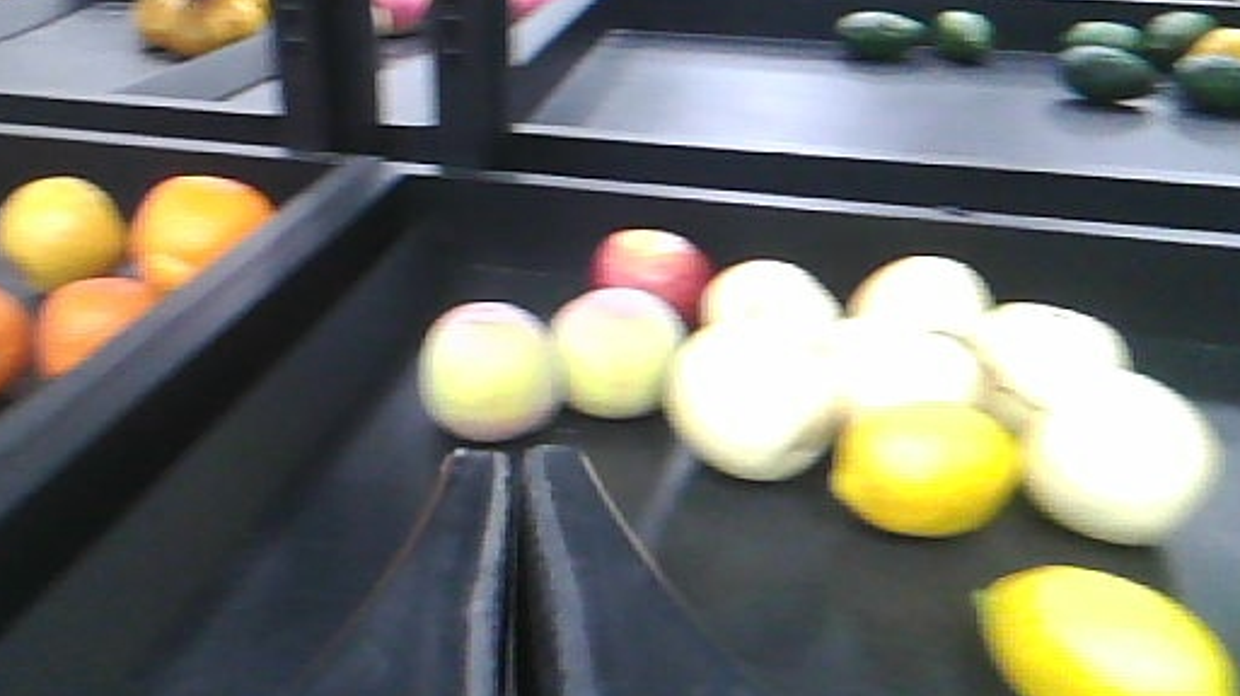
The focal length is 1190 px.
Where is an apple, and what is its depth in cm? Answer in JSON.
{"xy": [617, 334], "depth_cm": 67.4}
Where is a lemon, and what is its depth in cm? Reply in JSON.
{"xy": [1096, 648], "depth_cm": 44.5}
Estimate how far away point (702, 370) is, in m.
0.62
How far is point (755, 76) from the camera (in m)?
1.40
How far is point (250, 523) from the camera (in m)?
0.60
